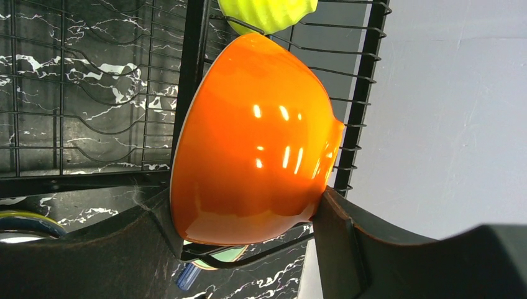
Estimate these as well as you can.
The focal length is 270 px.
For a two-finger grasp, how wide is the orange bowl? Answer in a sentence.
The orange bowl is approximately 6.8 centimeters in width.
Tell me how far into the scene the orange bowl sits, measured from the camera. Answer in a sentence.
From the viewpoint of this photo, the orange bowl is 10.4 centimeters away.
